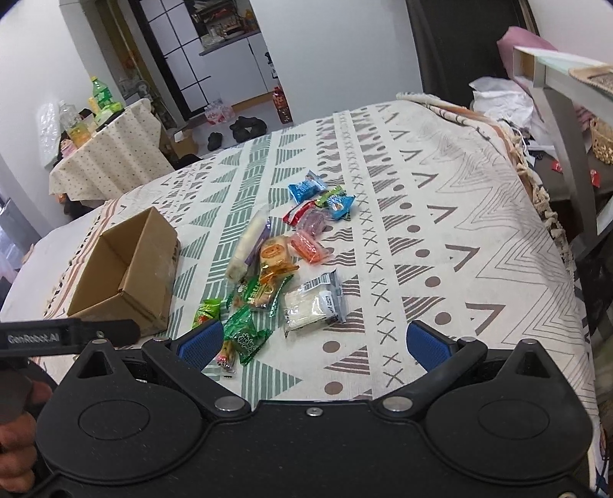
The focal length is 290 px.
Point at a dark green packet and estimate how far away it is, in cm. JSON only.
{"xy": [239, 329], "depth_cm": 29.1}
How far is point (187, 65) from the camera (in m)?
2.521
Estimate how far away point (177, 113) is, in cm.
292.4
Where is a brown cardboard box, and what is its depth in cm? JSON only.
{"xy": [133, 265], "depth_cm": 32.7}
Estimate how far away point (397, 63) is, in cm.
130.9
